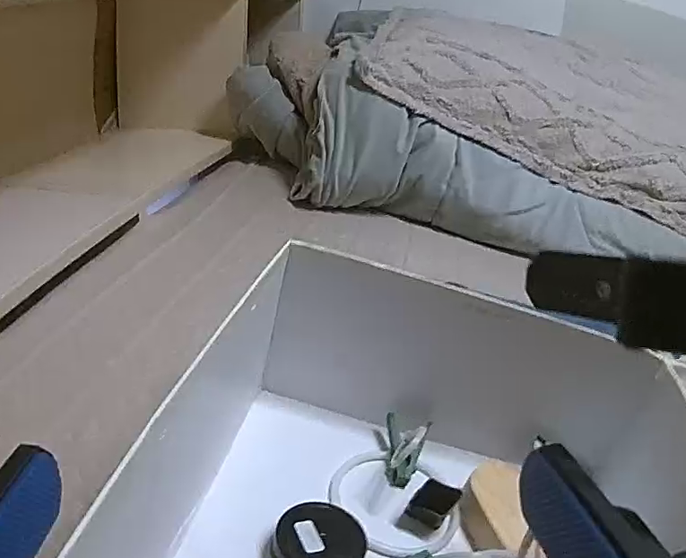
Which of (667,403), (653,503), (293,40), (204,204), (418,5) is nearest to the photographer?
(653,503)

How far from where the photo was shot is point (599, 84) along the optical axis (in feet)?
2.814

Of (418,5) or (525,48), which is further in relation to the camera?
(418,5)

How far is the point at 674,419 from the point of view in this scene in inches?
11.16

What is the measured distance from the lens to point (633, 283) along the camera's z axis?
11.9 cm

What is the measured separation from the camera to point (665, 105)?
841mm

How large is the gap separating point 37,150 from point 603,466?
826mm

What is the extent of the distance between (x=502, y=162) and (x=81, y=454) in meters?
0.638

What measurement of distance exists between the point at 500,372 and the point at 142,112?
32.14 inches

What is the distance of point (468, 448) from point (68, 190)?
0.560 metres

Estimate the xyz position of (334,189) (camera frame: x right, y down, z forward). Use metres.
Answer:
(-0.010, -0.118, 0.723)

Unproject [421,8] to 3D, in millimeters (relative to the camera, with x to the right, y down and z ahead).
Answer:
(171, -548, 1021)

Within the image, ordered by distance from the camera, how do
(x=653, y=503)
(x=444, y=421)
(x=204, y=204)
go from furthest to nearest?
(x=204, y=204)
(x=444, y=421)
(x=653, y=503)

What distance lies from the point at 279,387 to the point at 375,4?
0.979 m

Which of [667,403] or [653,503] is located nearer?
[653,503]

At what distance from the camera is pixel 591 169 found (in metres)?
0.747

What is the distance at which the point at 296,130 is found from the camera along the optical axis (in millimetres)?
799

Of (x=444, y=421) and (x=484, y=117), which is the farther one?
(x=484, y=117)

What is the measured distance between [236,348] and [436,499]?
0.469 ft

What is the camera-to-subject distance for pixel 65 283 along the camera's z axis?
489mm

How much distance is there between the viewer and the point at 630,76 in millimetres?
890

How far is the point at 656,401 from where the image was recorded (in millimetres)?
310

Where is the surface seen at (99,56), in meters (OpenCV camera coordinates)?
(-0.412, -0.389, 0.831)
